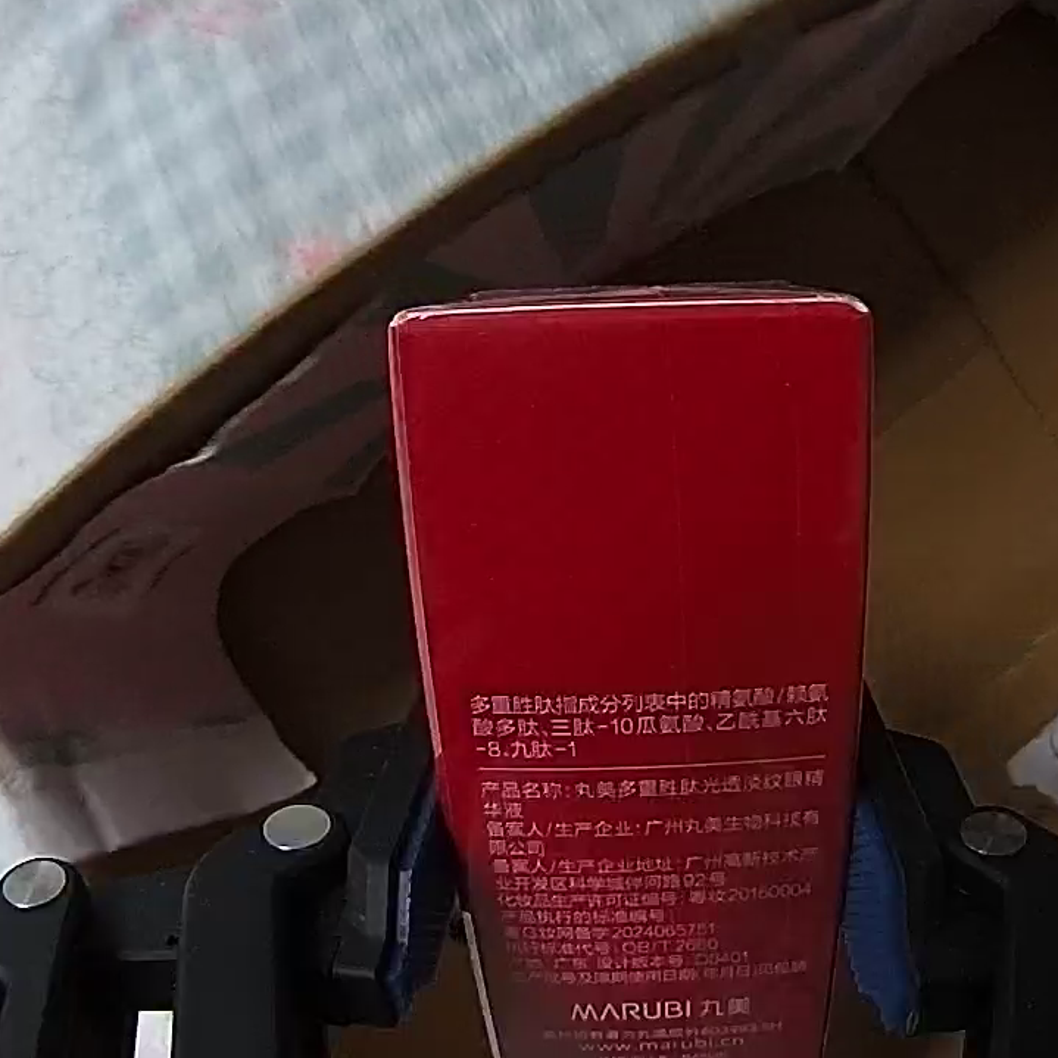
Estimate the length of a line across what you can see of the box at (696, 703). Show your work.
Actual span ~ 4.3 cm
Endpoints: (429, 709), (858, 700)
Apparent span = sqrt((858 - 429)**2 + (709 - 700)**2) = 429 px
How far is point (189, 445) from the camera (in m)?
0.130
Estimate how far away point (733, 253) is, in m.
0.228
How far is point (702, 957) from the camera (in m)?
0.090
